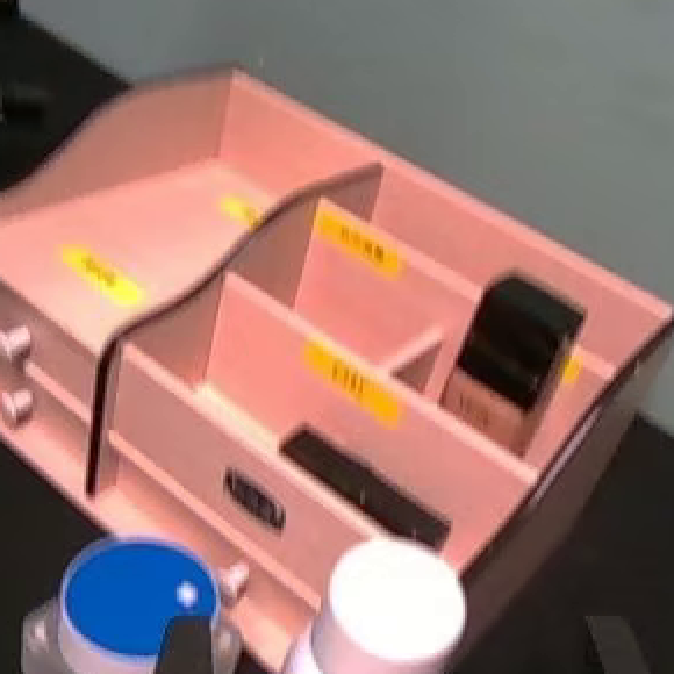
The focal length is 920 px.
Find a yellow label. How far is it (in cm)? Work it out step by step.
Location: (326, 366)
Edges: (304, 346), (399, 417)
Span in the image = √((399 − 304)² + (417 − 346)²) = 119 px
Real span ≈ 5.0 cm
Depth = focal length × real span / span in the image = 920 × 5.0 / 119 = 38.7 cm
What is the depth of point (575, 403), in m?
0.383
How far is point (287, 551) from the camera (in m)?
0.346
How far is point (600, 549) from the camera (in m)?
0.469
